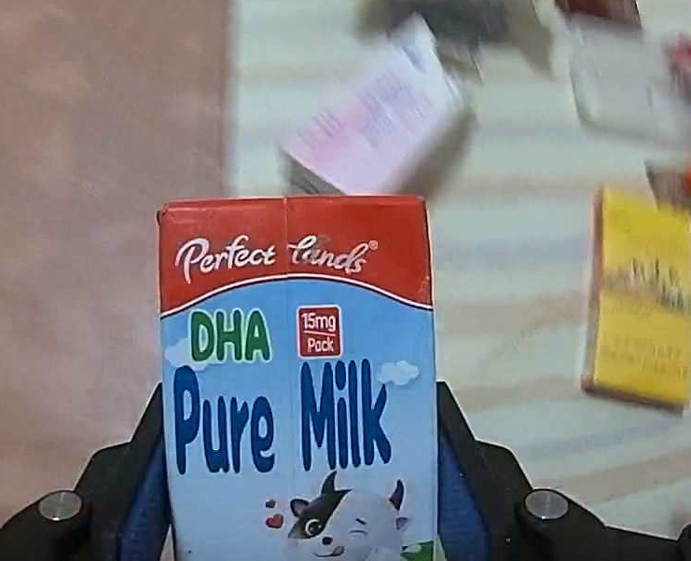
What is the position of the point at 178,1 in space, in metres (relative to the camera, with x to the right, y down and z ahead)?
(-0.106, -0.180, 0.326)

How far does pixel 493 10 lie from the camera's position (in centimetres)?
30.9

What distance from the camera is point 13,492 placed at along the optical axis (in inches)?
8.07

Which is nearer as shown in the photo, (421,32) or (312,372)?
(312,372)

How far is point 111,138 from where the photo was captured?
28.0cm

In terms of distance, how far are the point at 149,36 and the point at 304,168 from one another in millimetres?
161

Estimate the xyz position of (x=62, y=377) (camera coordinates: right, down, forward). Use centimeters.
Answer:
(-12.4, 4.5, 22.8)

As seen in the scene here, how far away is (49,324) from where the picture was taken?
237mm

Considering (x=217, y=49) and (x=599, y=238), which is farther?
(x=217, y=49)

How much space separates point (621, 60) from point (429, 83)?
17.1cm

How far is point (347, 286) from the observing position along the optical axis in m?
0.100

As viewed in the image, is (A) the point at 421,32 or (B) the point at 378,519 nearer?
(B) the point at 378,519

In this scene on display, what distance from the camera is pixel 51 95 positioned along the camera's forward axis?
0.952 ft

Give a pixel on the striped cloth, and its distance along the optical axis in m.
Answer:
(324, 62), 0.308 m

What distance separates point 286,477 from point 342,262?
0.039 meters

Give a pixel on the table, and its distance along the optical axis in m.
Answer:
(73, 137), 0.279 m

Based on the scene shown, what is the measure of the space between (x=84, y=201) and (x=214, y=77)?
0.101 m

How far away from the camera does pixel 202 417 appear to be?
94 mm

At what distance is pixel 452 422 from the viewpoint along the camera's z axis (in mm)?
103
